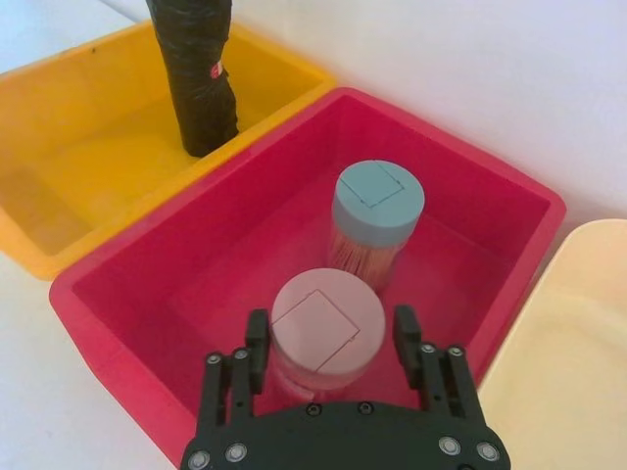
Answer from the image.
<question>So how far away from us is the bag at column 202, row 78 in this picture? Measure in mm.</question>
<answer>roughly 269 mm</answer>
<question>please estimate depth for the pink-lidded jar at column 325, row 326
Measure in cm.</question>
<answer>roughly 15.9 cm</answer>
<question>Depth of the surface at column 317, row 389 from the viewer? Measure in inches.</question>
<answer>roughly 6.5 in</answer>
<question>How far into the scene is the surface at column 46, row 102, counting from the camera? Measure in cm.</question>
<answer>roughly 29.6 cm</answer>
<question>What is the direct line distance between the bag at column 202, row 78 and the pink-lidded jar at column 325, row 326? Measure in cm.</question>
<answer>roughly 20.2 cm</answer>
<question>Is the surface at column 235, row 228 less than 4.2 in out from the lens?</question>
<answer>no</answer>
